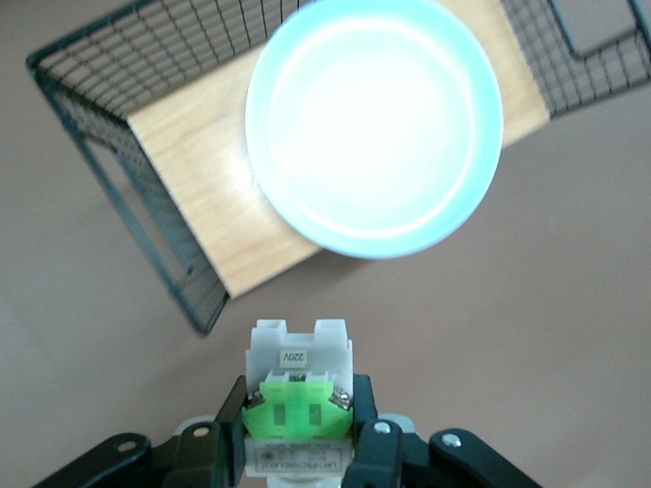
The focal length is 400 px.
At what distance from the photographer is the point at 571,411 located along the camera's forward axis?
521 mm

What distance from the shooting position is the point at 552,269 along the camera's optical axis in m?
0.498

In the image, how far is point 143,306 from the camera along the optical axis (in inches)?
17.29

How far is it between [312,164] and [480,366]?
35.9 cm

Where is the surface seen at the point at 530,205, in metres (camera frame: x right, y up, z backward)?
(0.250, 0.053, -0.487)

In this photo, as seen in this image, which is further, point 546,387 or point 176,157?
point 546,387

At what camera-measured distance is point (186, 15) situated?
0.416m

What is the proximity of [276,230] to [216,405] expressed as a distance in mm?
274

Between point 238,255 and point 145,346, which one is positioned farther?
point 145,346

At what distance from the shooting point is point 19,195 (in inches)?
16.24

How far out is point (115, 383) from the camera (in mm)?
443

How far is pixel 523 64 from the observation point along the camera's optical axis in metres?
0.308

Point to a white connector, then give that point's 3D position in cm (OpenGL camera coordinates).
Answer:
(301, 355), at (-0.9, -3.7, -13.5)

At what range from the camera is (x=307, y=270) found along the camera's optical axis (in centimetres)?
45.9

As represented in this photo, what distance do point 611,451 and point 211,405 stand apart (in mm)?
538

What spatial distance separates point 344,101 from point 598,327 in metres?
0.462

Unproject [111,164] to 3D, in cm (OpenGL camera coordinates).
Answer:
(-23.4, 9.1, -42.1)

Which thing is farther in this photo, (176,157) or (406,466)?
(176,157)
